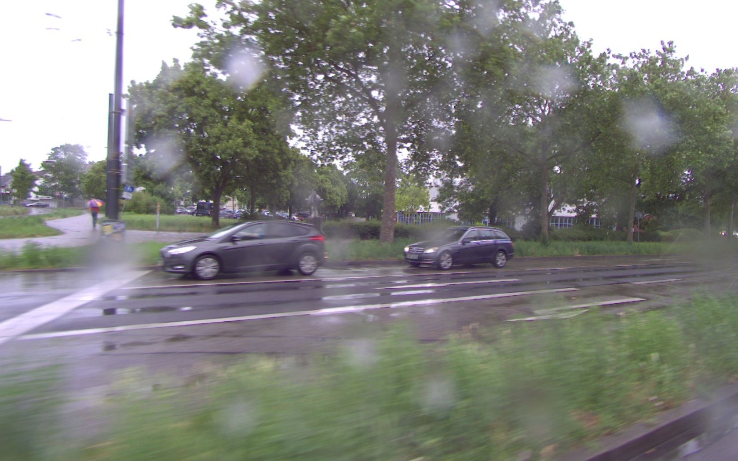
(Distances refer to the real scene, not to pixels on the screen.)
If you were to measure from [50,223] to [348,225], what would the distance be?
18014 mm

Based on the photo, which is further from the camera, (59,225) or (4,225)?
(59,225)

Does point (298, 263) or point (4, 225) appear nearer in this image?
point (298, 263)

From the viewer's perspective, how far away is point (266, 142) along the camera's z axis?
3241 centimetres

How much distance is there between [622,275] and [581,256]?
12.1 meters

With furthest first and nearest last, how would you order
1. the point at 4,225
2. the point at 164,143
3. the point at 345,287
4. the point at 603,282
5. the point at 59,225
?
the point at 164,143 → the point at 59,225 → the point at 4,225 → the point at 603,282 → the point at 345,287

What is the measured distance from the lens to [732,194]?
162 feet

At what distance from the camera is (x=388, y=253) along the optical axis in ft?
55.4

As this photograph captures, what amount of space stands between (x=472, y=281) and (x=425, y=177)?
16779 mm

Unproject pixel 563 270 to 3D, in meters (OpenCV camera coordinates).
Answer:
(6.52, 1.28, 14.46)

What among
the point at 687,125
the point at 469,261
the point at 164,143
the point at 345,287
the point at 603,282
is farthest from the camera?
the point at 687,125

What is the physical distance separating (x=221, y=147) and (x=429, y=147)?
14256 mm

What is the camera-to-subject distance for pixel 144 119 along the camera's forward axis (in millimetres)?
30464

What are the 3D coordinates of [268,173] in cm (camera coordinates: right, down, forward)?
(-764, -416, 3283)

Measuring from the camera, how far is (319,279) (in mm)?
10299

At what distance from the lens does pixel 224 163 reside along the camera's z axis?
116 ft

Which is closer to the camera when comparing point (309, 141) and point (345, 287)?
point (345, 287)

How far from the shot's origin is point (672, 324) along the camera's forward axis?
4692 mm

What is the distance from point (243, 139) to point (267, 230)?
26.4m

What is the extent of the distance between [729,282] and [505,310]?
11.1 ft

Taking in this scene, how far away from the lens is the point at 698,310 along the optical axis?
16.5 feet

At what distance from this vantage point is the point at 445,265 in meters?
14.4

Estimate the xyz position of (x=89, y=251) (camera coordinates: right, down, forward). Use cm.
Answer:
(-803, 57, 1255)
